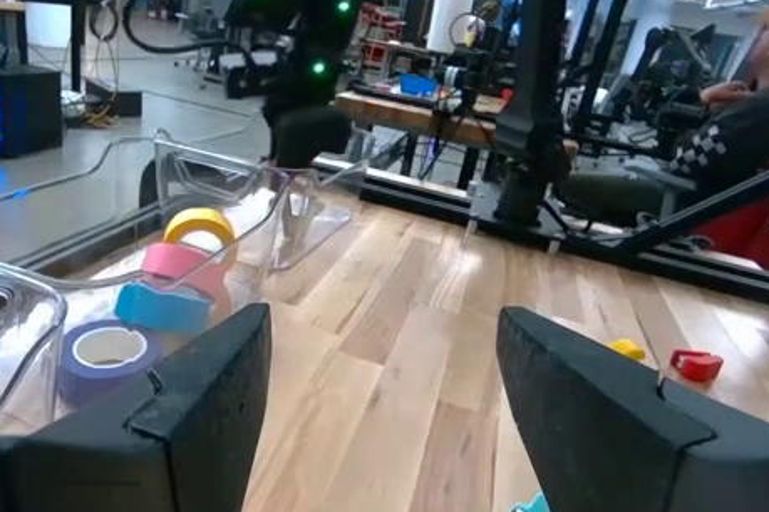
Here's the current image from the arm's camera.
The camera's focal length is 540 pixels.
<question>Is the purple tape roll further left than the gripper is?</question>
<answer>Yes.</answer>
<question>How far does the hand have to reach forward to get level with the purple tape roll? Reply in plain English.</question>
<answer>That'd be 195 mm.</answer>
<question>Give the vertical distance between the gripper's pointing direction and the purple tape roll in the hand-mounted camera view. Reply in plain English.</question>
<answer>I'd say 120 mm down.</answer>
